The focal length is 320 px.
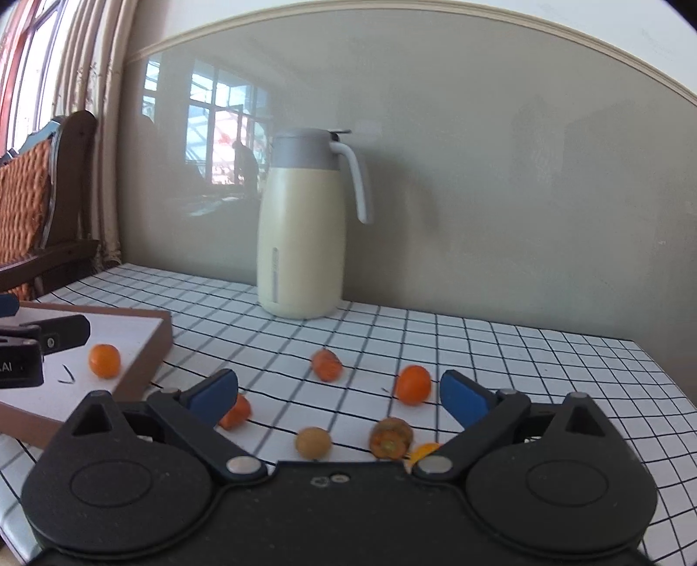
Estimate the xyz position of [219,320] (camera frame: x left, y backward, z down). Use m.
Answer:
(0.180, -0.455, 0.034)

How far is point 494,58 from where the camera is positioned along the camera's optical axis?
1.310 ft

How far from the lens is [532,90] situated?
40.0cm

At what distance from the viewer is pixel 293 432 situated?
0.265m

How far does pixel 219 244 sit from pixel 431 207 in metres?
0.424

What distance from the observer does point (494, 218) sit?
1.616ft

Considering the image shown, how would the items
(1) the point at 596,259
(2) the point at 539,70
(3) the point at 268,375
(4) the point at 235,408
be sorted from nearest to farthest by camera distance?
1. (4) the point at 235,408
2. (3) the point at 268,375
3. (2) the point at 539,70
4. (1) the point at 596,259

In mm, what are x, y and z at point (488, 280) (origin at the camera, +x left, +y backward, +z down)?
(-253, -526, -31)

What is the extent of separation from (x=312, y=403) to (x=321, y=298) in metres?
0.199

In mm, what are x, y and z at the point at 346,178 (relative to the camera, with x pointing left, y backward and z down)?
(-6, -483, -186)

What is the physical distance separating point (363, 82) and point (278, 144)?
8.15 inches

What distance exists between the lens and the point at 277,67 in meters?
0.494

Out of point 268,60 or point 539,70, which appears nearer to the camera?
point 539,70

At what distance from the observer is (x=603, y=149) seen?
393mm

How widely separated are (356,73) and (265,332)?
459 millimetres

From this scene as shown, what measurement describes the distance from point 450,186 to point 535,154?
167mm

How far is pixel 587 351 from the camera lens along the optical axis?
16.47 inches

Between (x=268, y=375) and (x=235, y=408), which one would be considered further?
(x=268, y=375)

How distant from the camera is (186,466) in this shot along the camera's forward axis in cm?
5.2

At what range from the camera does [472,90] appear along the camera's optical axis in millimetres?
432

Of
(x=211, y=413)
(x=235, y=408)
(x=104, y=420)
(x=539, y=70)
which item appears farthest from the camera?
(x=539, y=70)

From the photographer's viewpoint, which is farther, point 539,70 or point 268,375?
point 539,70

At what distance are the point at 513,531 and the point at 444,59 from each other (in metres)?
0.606
